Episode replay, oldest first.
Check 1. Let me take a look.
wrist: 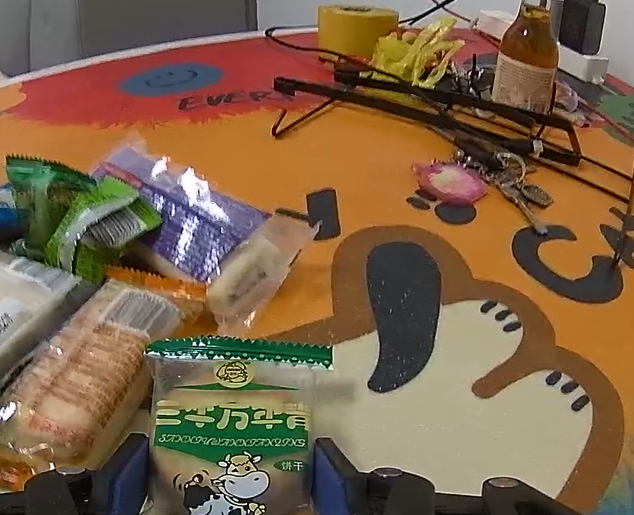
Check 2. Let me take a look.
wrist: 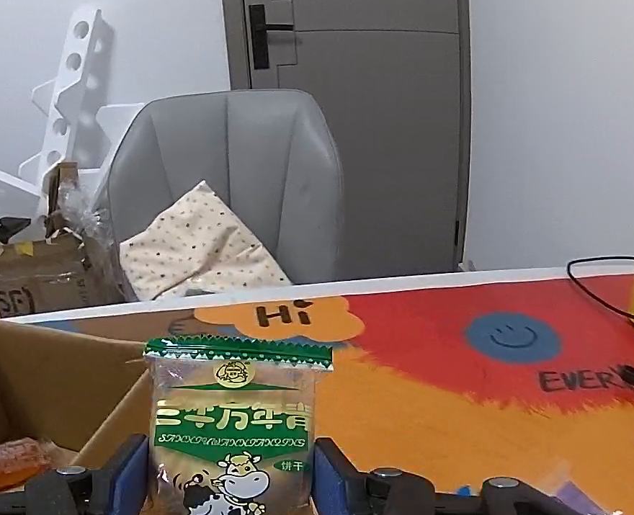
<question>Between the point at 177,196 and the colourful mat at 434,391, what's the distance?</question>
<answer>82.3 centimetres</answer>
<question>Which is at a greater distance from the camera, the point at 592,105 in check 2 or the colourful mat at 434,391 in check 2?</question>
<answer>The point at 592,105 in check 2</answer>
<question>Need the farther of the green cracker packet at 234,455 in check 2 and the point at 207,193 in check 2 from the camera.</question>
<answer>The point at 207,193 in check 2</answer>
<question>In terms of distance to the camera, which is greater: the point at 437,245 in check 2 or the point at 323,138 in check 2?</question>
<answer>The point at 437,245 in check 2</answer>
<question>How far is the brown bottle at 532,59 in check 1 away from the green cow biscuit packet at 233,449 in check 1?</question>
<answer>39.5 centimetres</answer>
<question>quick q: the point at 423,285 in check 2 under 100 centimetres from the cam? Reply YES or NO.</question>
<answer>YES</answer>
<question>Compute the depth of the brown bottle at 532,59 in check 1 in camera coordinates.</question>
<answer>39.7 centimetres</answer>
